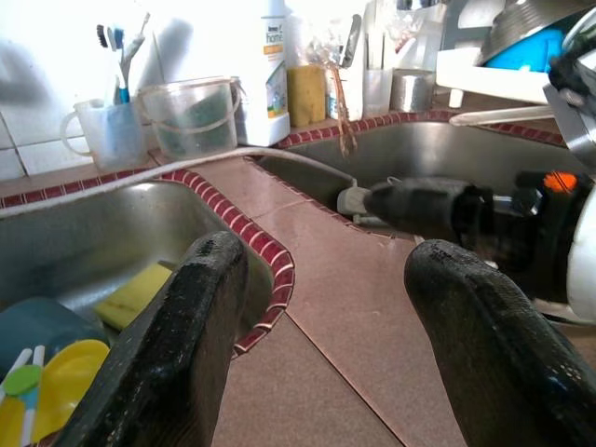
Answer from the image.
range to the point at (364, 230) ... 31.8 cm
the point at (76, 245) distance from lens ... 44.4 cm
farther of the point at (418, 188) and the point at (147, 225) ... the point at (147, 225)
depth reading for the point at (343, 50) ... 56.0 cm
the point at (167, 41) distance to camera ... 50.0 cm
